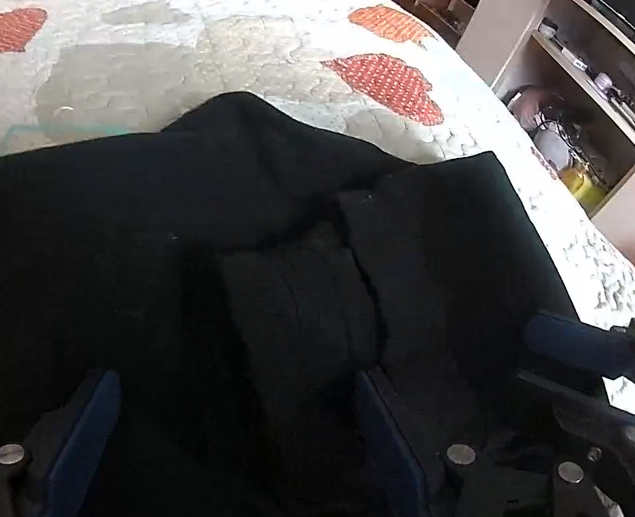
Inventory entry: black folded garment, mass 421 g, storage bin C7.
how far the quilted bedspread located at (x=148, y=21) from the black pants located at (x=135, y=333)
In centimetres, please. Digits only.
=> 25.2
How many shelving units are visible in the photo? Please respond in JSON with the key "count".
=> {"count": 1}
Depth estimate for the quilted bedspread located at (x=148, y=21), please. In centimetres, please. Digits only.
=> 25.0
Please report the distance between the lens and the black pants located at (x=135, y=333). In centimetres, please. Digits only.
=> 11.1
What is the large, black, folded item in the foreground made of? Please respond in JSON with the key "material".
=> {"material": "fabric"}
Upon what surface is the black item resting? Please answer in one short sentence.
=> It is resting on a pale quilted cover with red and orange printed shapes.
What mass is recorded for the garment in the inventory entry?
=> 421 g
